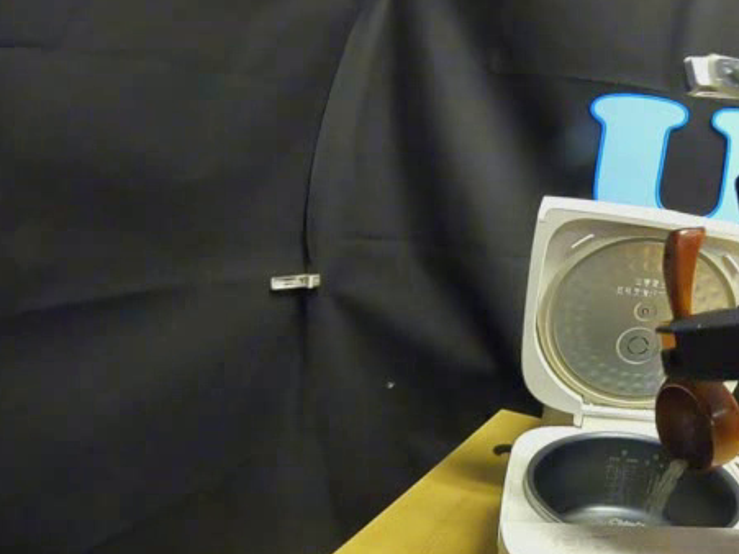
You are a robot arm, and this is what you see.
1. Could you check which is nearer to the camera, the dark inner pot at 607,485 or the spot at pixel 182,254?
the dark inner pot at 607,485
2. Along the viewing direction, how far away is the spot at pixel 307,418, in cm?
about 103.6 cm
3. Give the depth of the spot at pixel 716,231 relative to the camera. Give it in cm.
about 39.2 cm
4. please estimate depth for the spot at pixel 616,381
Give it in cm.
about 48.8 cm
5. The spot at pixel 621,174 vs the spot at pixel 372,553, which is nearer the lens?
the spot at pixel 372,553
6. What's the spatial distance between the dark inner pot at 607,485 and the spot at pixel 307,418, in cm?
about 67.7 cm
